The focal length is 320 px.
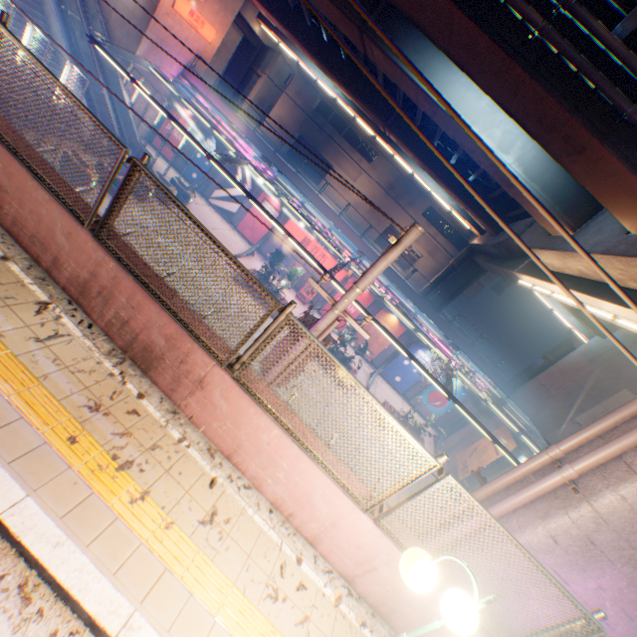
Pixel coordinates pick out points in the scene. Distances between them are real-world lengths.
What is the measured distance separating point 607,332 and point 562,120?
7518mm

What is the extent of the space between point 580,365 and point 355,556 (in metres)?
24.9

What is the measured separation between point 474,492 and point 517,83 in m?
9.26

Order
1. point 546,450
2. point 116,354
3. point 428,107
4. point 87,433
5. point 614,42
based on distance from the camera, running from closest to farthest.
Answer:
1. point 87,433
2. point 116,354
3. point 546,450
4. point 614,42
5. point 428,107

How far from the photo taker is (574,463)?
5.19m

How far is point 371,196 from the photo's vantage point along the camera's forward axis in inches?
1736

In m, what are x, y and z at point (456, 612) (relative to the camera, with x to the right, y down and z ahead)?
(0.98, 2.08, 2.26)

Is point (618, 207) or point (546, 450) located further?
point (618, 207)

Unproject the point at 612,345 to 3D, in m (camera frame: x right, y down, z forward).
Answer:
(19.44, 1.81, 21.05)

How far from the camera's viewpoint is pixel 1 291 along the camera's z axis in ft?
12.8

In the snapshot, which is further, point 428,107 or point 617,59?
point 428,107

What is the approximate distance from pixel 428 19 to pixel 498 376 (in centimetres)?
2401

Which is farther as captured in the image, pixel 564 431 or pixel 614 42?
pixel 564 431

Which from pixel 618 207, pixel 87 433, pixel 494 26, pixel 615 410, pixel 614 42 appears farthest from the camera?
pixel 618 207

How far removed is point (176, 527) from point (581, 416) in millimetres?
23034

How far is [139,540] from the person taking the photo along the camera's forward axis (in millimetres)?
3129

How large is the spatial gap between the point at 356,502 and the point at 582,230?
1298cm

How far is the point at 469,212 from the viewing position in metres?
23.4

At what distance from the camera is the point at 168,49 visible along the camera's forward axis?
24.2m

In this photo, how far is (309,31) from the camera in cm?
2261

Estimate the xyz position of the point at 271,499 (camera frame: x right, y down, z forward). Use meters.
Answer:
(-0.65, 2.47, 4.35)

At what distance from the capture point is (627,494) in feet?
15.5

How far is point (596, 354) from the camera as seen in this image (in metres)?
21.5
